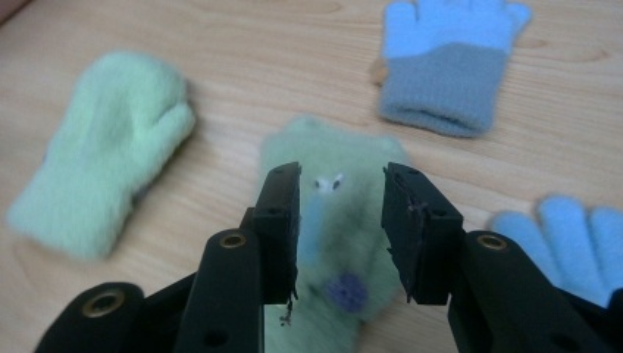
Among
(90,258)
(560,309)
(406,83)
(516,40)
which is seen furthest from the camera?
(516,40)

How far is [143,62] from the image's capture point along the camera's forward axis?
17.6 cm

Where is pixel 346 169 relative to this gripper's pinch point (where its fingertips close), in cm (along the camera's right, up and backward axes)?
(0.5, 0.9, -1.3)

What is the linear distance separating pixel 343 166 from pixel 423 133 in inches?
2.80

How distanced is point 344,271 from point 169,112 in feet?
0.403

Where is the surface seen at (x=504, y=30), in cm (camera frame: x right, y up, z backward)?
(11.7, 8.8, -19.1)

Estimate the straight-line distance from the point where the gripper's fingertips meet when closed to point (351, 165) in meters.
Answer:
0.020

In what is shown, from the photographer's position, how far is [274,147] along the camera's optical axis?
0.176 meters

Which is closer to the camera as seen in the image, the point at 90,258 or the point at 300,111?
the point at 90,258

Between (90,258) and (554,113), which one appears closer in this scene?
(90,258)

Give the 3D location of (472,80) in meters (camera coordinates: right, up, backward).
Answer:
(0.086, 0.051, -0.170)

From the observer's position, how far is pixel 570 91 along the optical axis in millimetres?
180

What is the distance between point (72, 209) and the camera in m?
0.149

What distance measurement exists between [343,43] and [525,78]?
112 millimetres

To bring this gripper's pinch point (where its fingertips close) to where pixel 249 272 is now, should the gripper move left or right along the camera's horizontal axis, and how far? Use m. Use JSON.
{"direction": "left", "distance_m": 0.020}

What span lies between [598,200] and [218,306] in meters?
0.180

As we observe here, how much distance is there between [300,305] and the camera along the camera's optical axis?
0.111 m

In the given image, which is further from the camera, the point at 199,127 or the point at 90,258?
the point at 199,127

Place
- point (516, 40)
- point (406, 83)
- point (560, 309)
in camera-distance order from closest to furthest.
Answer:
point (560, 309) < point (406, 83) < point (516, 40)

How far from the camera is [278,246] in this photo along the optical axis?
7.2 cm

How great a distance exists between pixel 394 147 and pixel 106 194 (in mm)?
144

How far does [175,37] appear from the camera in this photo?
0.751ft

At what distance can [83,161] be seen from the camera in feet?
0.523

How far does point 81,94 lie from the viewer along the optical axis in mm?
181

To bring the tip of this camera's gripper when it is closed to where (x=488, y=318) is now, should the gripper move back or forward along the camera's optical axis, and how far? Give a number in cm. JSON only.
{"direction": "back", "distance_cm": 5.9}

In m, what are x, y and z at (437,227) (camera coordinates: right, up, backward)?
(0.027, -0.011, -0.069)

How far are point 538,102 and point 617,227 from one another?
76mm
